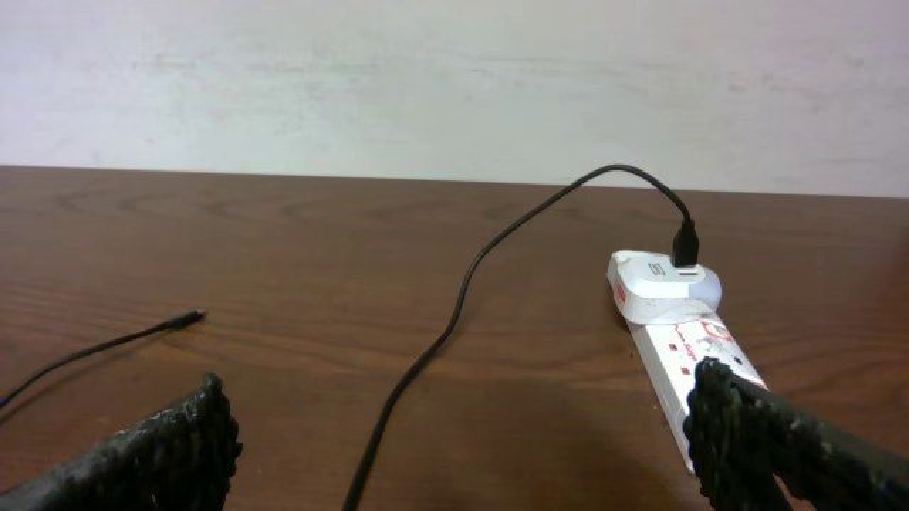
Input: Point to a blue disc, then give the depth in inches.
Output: Blue disc not found
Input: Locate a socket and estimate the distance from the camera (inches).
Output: (665, 290), 12.7 inches
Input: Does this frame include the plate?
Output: No
